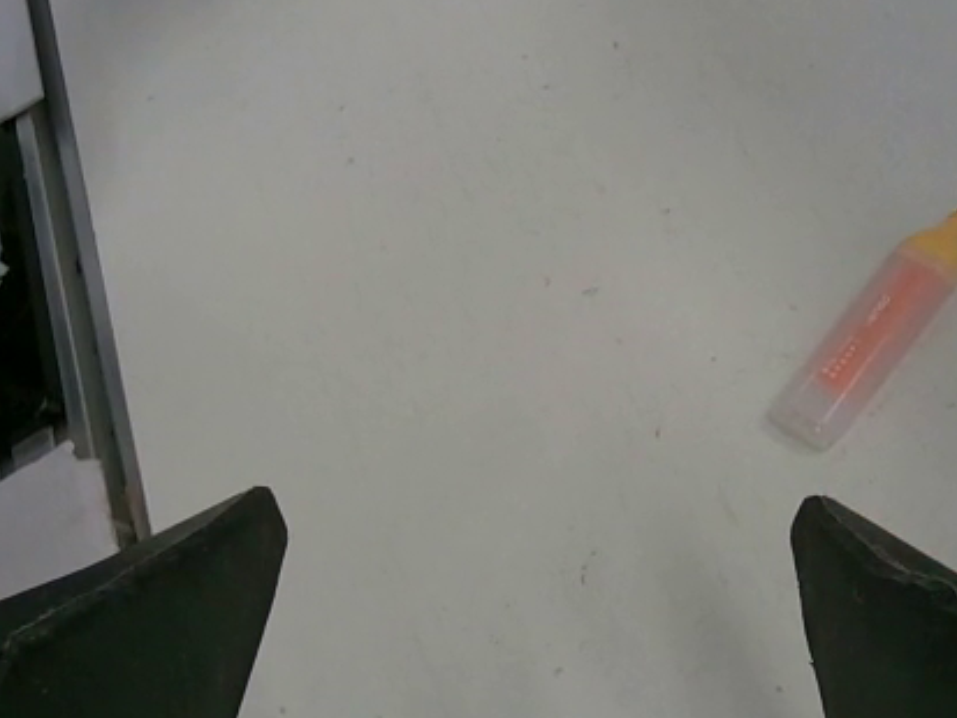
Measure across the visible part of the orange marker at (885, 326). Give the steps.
True span ≈ 2.5 cm
Edges: (853, 301), (910, 345)
Apparent span = sqrt((910 - 853)^2 + (345 - 301)^2) = 72 px
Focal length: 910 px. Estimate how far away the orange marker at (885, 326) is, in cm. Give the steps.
Depth = focal length * true span / apparent span = 910 * 2.5 / 72 = 31.6 cm
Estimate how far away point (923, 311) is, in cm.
31.1
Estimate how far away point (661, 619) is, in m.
0.301
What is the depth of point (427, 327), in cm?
37.2
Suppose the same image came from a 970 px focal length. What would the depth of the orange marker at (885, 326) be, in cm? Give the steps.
Depth = focal length * true span / apparent span = 970 * 2.5 / 72 = 33.7 cm
